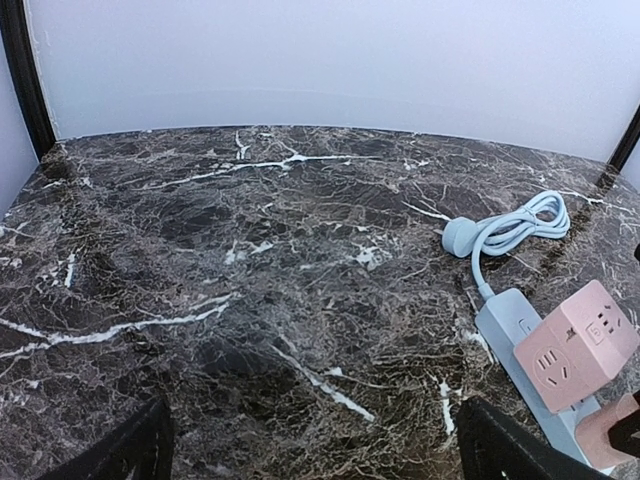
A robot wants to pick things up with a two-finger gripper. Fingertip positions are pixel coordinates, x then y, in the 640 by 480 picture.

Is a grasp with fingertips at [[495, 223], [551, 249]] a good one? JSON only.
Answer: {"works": true}

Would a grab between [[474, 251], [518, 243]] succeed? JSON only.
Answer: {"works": false, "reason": "too_narrow"}

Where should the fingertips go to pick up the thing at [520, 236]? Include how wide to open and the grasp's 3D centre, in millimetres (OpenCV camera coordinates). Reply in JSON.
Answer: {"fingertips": [[514, 206], [530, 258]], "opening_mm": 87, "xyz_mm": [234, -12, 333]}

